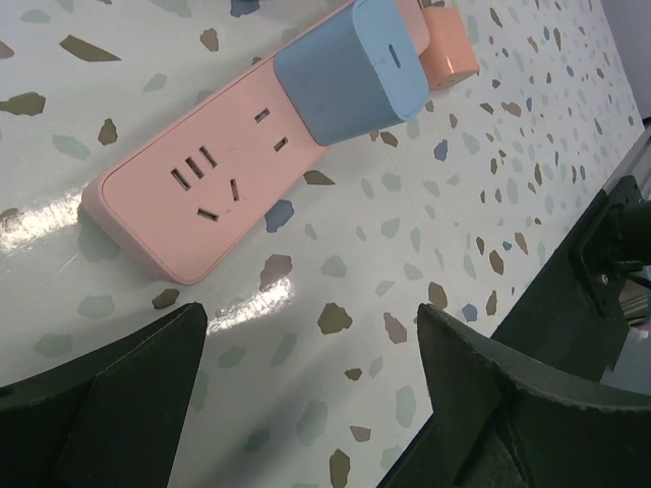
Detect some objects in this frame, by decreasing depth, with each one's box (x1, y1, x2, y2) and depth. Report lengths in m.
orange block: [420, 7, 479, 90]; 0.229 m
pink power strip: [81, 0, 431, 285]; 0.126 m

